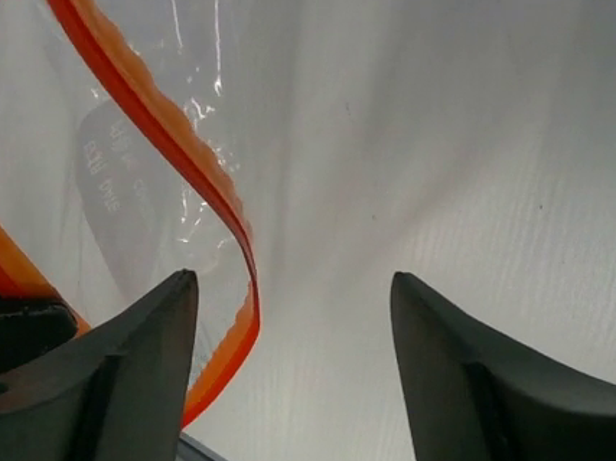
Input: can u tell if the bag near x=101, y=151 is left or right of gripper
Tell me briefly.
Output: Left, judging by the image.
Input: Give me the range from the camera to the bag near x=101, y=151. No need to be exact. Tell me briefly.
Output: Estimated at 14 inches.
